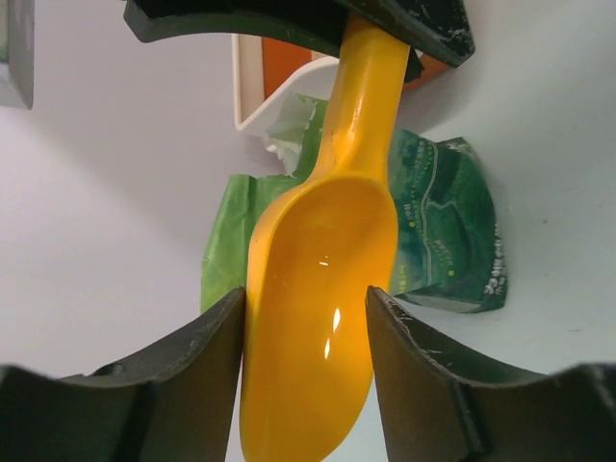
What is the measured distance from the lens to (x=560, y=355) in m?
0.358

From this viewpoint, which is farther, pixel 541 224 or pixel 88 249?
pixel 88 249

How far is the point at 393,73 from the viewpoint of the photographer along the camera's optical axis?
0.484ft

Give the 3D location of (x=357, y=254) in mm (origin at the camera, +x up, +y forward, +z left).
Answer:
(-9, 170, -21)

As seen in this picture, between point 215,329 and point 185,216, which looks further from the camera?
point 185,216

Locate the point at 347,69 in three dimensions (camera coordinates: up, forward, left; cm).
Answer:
(6.5, 14.7, -1.4)

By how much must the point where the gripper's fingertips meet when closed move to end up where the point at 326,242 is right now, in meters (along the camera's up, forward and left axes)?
(0.014, 0.014, -0.009)

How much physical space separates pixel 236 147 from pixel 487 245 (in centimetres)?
48.6

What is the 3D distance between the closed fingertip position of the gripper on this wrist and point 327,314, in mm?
27

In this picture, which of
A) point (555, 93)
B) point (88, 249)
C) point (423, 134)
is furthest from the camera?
point (88, 249)

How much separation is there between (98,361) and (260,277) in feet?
1.718

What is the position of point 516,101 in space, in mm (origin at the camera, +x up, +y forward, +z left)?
(140, 395, -218)

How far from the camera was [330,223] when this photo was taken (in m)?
0.159

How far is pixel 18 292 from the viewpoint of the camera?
1.634 ft

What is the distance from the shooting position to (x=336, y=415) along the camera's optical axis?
16.0 centimetres

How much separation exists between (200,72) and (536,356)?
26.37 inches

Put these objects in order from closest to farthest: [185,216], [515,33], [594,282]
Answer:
[594,282] → [515,33] → [185,216]

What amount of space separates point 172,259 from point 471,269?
45.6 centimetres

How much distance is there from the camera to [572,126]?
350mm

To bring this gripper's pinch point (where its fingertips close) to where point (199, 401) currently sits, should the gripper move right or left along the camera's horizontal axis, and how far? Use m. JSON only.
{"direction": "left", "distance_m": 0.024}

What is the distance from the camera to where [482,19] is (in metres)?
0.428

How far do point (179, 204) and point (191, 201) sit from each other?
0.020 metres

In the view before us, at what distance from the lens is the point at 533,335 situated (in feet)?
1.244

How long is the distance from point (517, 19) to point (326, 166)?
1.253 feet

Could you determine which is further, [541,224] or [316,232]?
[541,224]

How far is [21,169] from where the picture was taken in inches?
20.30

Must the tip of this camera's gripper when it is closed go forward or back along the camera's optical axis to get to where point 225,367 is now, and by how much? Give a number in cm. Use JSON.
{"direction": "back", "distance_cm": 3.9}
